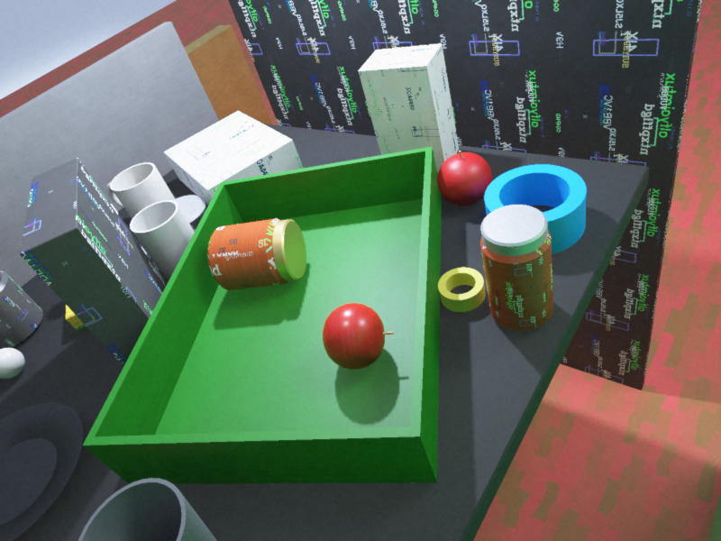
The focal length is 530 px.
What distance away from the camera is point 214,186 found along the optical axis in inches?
31.00

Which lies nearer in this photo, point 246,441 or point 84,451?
point 246,441

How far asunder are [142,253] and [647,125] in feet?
2.306

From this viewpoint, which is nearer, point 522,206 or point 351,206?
point 522,206

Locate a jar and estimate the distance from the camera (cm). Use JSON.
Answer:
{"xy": [257, 254], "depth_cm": 61.7}

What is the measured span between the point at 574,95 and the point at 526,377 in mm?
469

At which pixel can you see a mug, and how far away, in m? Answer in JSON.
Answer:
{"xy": [141, 191], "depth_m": 0.816}

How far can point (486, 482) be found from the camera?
0.429 metres

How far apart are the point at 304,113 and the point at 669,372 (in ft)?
3.093

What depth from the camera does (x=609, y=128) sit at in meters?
0.767

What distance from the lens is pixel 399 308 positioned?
588mm

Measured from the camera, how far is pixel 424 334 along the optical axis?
0.462 meters

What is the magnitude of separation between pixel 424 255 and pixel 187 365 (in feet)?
0.979

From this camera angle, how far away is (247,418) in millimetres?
534

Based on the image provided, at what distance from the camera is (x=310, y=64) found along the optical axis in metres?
1.018

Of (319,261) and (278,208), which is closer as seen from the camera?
(319,261)

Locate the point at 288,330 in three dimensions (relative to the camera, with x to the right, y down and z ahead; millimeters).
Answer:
(-82, 68, 609)

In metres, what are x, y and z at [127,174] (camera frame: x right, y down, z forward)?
(-0.376, -0.155, 0.863)

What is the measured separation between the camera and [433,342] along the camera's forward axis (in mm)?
508
